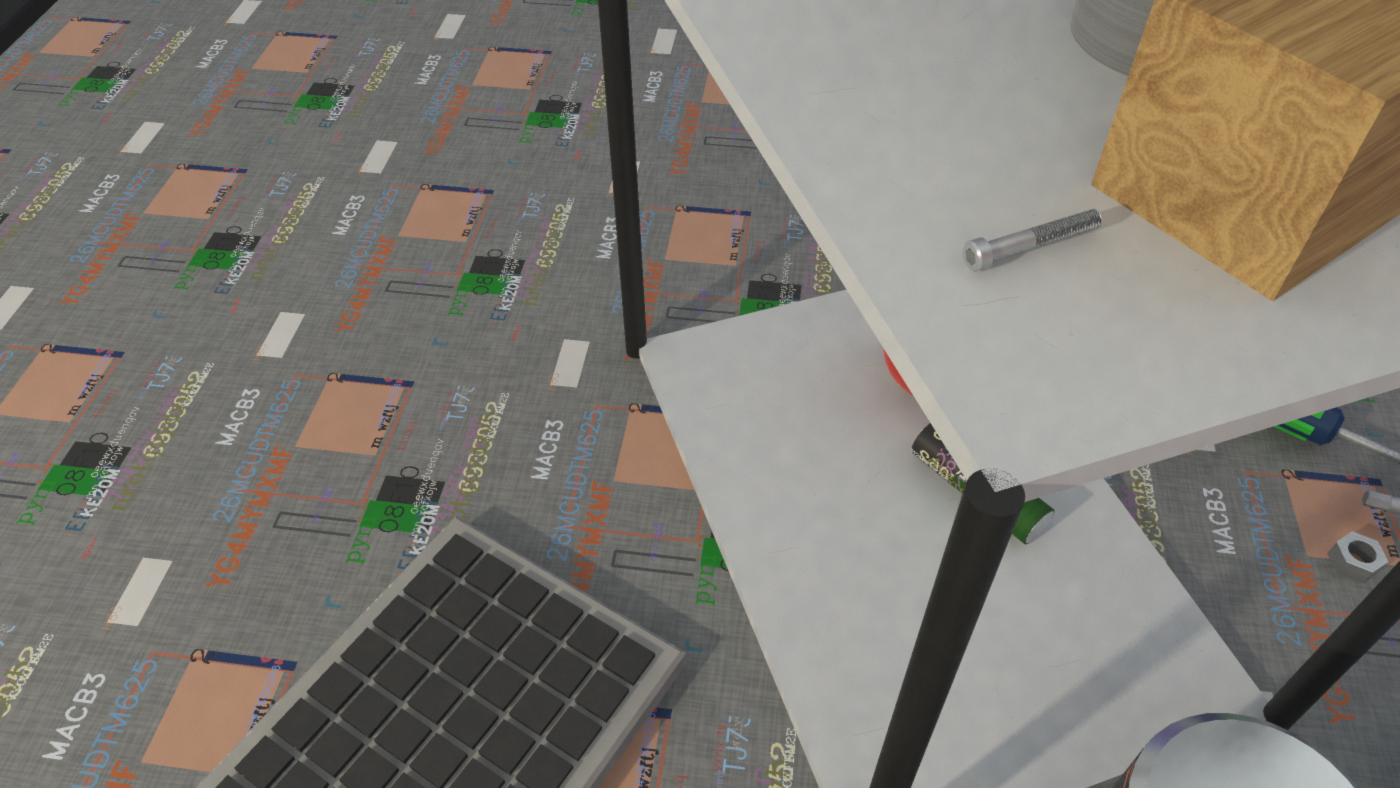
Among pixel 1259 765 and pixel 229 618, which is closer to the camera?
pixel 1259 765

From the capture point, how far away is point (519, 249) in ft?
2.098

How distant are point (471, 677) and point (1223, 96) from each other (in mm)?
346

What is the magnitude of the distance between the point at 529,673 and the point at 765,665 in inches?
4.00

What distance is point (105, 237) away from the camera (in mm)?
648

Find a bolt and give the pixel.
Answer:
[1027,239]

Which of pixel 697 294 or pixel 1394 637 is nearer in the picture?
pixel 1394 637

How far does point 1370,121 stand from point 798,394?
0.356 m

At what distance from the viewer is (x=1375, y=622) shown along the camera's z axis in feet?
1.208

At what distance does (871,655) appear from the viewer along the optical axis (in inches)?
17.92

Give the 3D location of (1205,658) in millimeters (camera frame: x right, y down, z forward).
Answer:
(217, 114, 454)

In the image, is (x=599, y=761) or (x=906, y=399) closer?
(x=599, y=761)

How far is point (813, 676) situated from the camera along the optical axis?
449 mm

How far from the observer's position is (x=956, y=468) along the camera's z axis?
0.500m

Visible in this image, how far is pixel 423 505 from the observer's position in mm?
516

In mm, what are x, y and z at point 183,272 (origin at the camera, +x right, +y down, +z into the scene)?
(-306, -72, 627)

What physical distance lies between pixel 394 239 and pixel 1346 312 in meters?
0.529

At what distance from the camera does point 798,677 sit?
0.449 m
